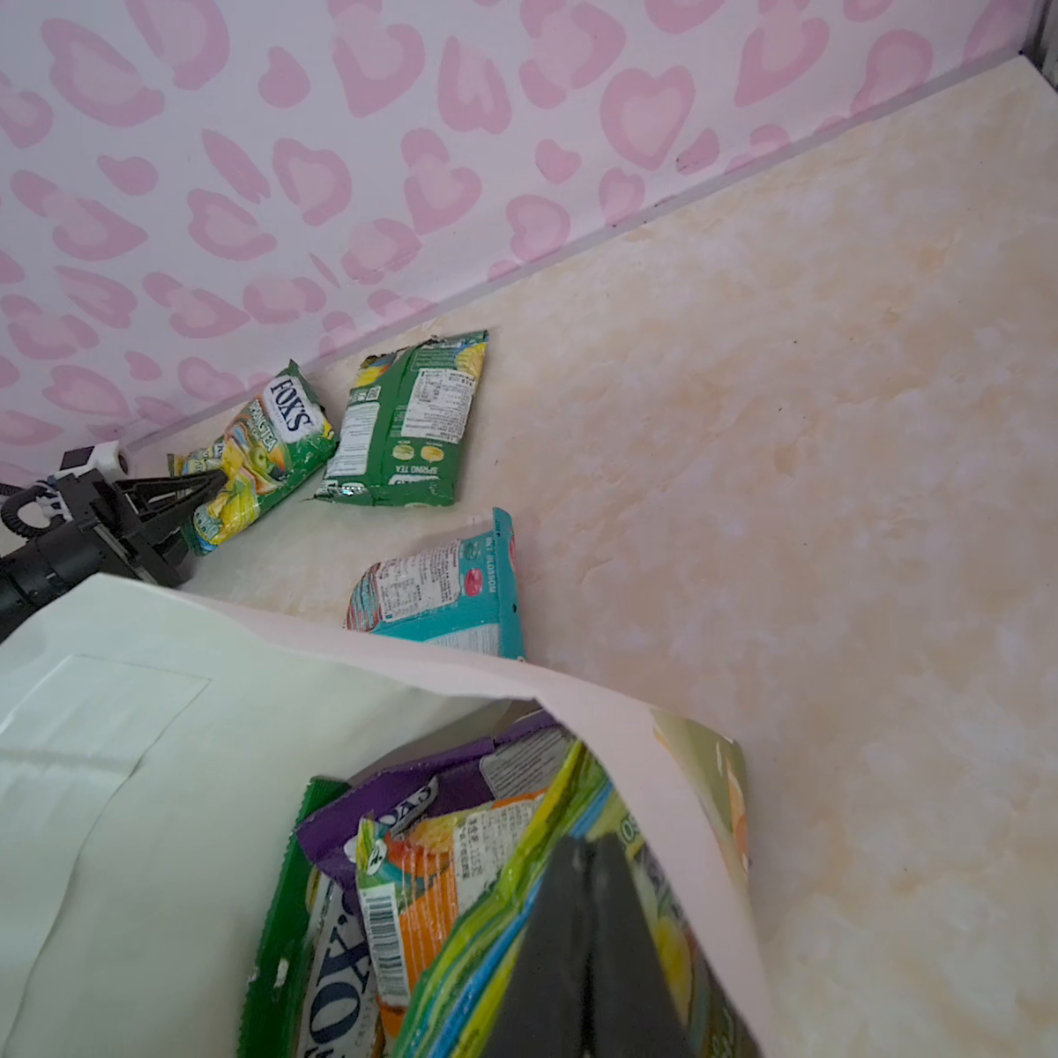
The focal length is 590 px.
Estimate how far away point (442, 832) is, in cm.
22.0
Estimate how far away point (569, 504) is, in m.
0.414
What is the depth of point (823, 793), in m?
0.297
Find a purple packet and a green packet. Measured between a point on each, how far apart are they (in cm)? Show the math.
Purple packet: at (502, 765), depth ≈ 26.7 cm
Green packet: at (414, 387), depth ≈ 47.1 cm
Gap across the image ≈ 22.8 cm
Depth gap = 47.1 - 26.7 = 20.4 cm
Distance = √(gap across the image² + depth gap²) = √(22.8² + 20.4²) = 30.6 cm
